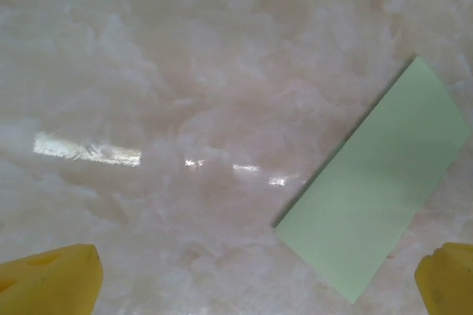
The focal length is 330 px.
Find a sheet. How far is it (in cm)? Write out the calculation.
Location: (377, 190)
Edge pixels: (310, 265), (451, 99)
Size in the image = √((451 - 310)² + (265 - 99)²) = 218 px
Real size ≈ 19.5 cm
Distance from the camera = focal length · real size / size in the image = 330 · 19.5 / 218 = 29.5 cm
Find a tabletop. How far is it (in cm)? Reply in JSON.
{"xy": [167, 90], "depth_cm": 22.7}
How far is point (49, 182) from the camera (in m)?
0.207
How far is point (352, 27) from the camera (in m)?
0.267
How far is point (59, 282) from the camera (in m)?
0.078
